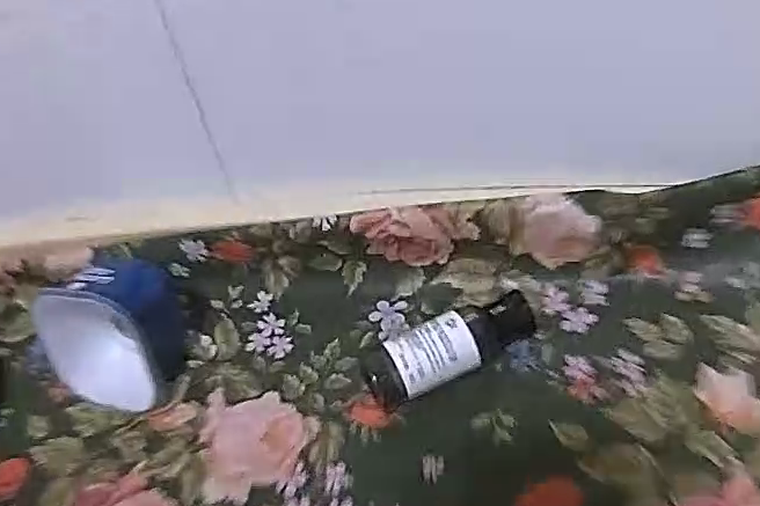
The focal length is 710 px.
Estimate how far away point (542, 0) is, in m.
0.259
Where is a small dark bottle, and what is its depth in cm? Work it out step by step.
Location: (401, 366)
Endpoints: (368, 384), (530, 306)
Apparent span = √((530 - 368)² + (384 - 306)²) = 180 px
True span ≈ 7.8 cm
Depth = focal length × true span / apparent span = 710 × 7.8 / 180 = 30.8 cm
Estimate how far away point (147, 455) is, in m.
0.301
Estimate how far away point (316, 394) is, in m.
0.308
